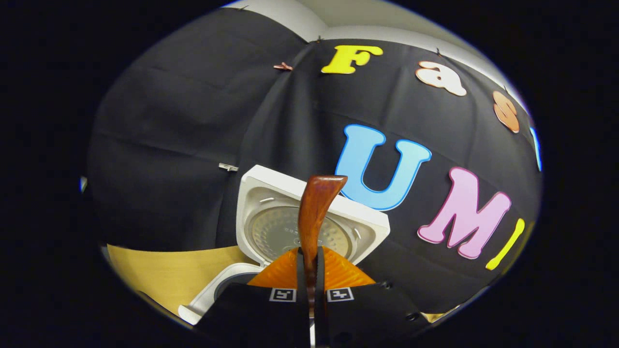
(1) Check: the spot at pixel [387, 154] nearer than 43 in to camera?
[1] Yes
[2] No
Solution: [1] Yes
(2) Check: the spot at pixel [377, 258] nearer than 32 in to camera?
[1] No
[2] Yes
Solution: [2] Yes
(3) Check: the spot at pixel [212, 145] nearer than 12 in to camera?
[1] Yes
[2] No
Solution: [2] No
(4) Check: the spot at pixel [276, 96] nearer than 10 in to camera?
[1] No
[2] Yes
Solution: [1] No
(5) Check: the spot at pixel [348, 126] nearer than 40 in to camera?
[1] No
[2] Yes
Solution: [2] Yes
(6) Check: the spot at pixel [319, 197] nearer than 7.5 in to camera?
[1] Yes
[2] No
Solution: [1] Yes
(7) What's the camera depth reading for the spot at pixel [334, 264]?
[1] 7.7 in
[2] 3.8 in
Solution: [2] 3.8 in
